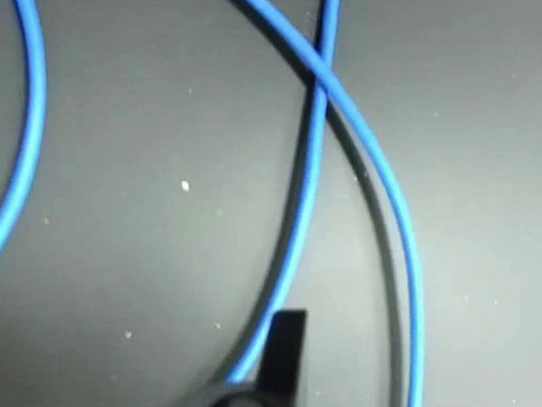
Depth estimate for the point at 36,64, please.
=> 11.6 in
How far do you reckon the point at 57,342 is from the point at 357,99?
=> 6.0 in
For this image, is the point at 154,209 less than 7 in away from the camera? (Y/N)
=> N
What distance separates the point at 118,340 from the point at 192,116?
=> 3.5 in
